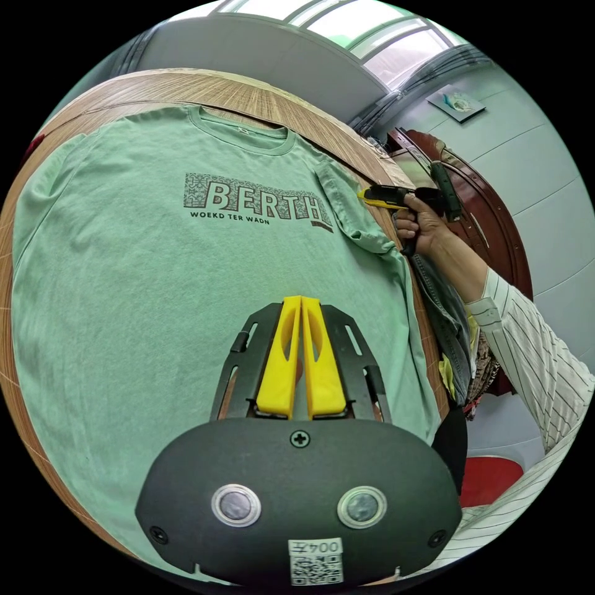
Q: If you measured from the camera, would the spot at pixel (268, 222) or the spot at pixel (159, 392) be closer? Answer in JSON.
A: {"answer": "spot at pixel (159, 392)"}
Q: Distance, the spot at pixel (159, 392) to the spot at pixel (283, 370)? Give it in meters. Answer in JSON.
A: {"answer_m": 0.104}
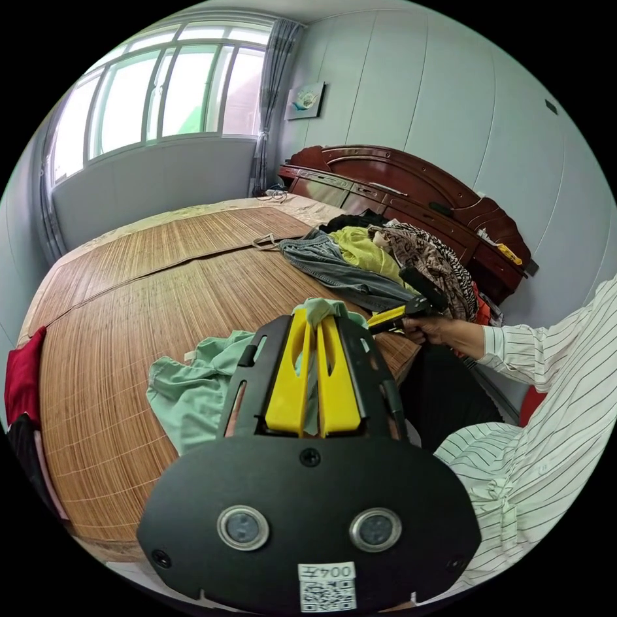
Q: If you measured from the camera, would the spot at pixel (299, 262) or the spot at pixel (222, 391) be closer? Answer in JSON.
A: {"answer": "spot at pixel (222, 391)"}
Q: Distance, the spot at pixel (187, 235) to the spot at pixel (222, 391)? Give it in meters. Answer in JSON.
A: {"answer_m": 0.940}
